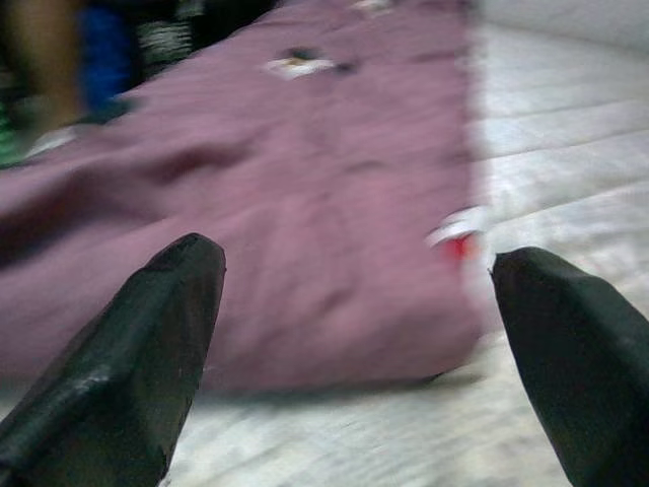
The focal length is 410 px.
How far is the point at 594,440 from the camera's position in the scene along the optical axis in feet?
0.213

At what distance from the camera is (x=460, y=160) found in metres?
0.377

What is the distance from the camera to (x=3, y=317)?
15.4 centimetres

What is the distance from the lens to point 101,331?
0.060 meters

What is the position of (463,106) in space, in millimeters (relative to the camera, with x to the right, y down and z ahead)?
(174, -168, 509)

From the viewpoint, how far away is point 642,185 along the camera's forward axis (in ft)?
1.495

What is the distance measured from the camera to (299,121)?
0.418 m

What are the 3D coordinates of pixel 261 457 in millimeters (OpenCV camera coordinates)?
(-29, 97, 182)

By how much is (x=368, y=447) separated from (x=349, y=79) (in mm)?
467

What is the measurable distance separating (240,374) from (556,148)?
498 mm

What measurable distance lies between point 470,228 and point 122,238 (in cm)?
21.7

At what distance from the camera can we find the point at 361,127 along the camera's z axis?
409 mm

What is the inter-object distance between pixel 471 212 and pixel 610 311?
0.244 meters

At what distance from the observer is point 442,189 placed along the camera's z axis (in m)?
0.314

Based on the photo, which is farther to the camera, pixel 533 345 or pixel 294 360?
pixel 294 360

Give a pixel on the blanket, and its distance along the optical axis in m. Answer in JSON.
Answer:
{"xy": [305, 203], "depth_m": 0.216}

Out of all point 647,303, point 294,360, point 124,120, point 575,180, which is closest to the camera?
point 294,360

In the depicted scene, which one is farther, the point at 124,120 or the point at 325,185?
the point at 124,120
